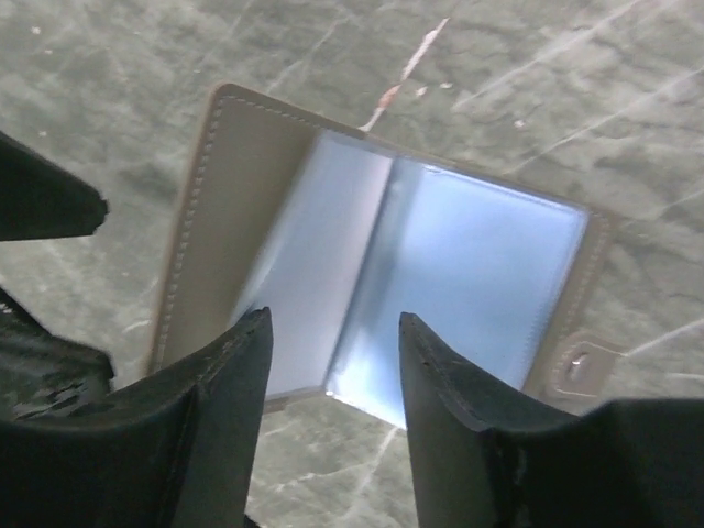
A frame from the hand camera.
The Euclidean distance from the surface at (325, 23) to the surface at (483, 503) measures 17 cm.
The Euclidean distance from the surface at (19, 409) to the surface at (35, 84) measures 18 cm.
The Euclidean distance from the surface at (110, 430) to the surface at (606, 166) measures 16 cm.
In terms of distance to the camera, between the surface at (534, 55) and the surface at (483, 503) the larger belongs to the surface at (534, 55).
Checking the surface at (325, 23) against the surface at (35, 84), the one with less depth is the surface at (325, 23).
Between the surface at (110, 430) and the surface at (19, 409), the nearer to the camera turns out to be the surface at (110, 430).
